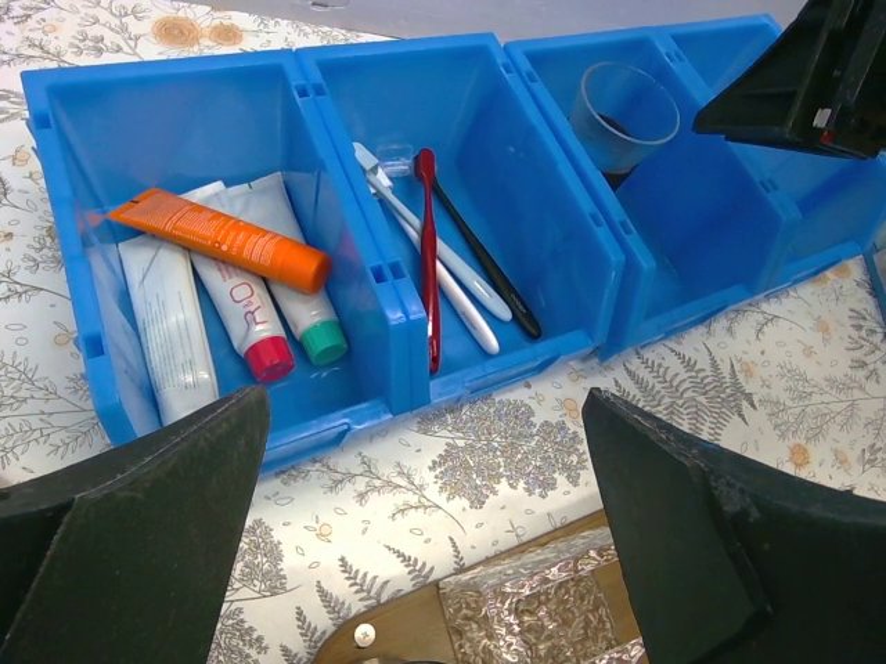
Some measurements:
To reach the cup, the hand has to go right.
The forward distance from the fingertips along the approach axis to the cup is 0.39 m.
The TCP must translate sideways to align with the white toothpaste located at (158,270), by 0.18 m to the left.
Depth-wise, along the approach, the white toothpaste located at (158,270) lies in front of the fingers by 0.18 m.
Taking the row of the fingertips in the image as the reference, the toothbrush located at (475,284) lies above it.
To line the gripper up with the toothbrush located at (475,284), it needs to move 0.03 m to the right.
